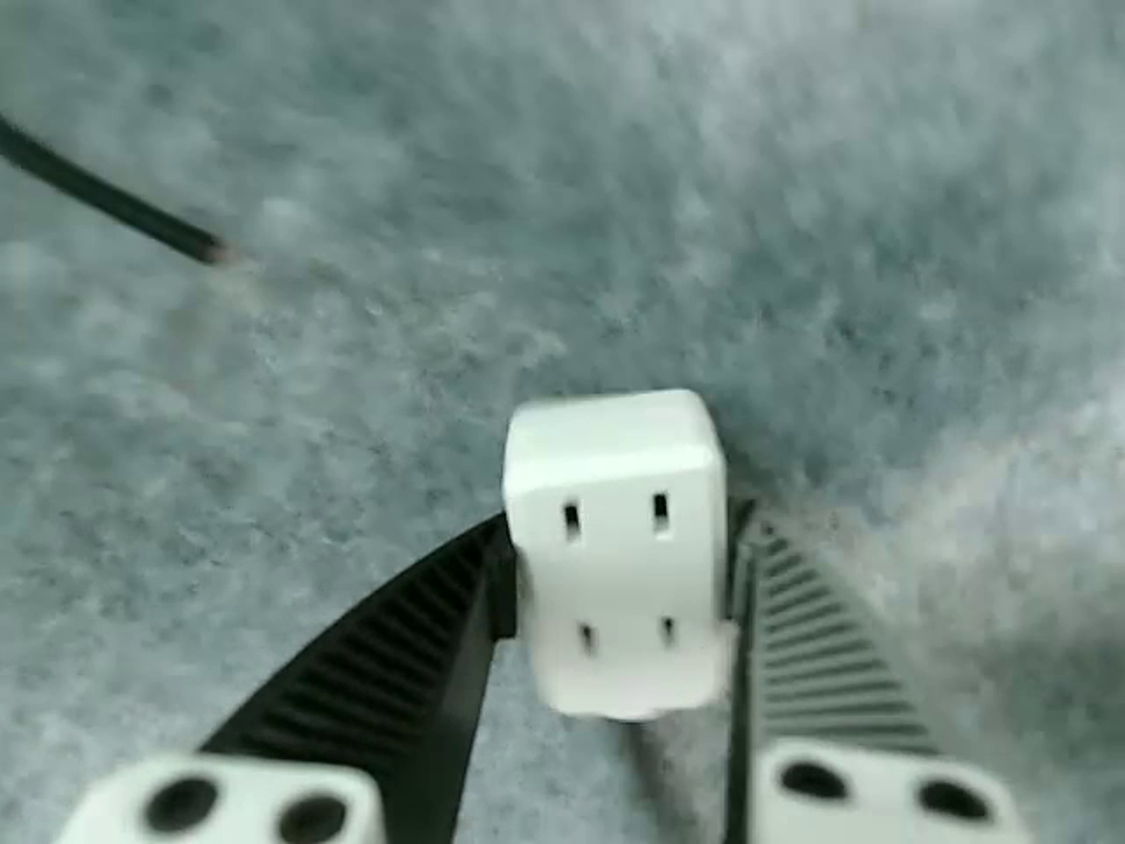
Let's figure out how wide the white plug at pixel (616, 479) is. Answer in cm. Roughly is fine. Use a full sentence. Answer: A grasp on the white plug at pixel (616, 479) requires a jaw opening of about 3cm.
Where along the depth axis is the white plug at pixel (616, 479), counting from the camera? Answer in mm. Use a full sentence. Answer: From where the picture was taken, the white plug at pixel (616, 479) is about 107mm away.
